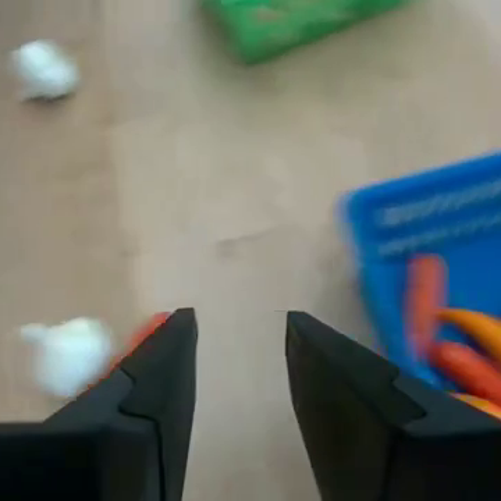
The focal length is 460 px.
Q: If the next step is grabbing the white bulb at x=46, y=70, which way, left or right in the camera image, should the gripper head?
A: Left.
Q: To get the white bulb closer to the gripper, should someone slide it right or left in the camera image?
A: Right.
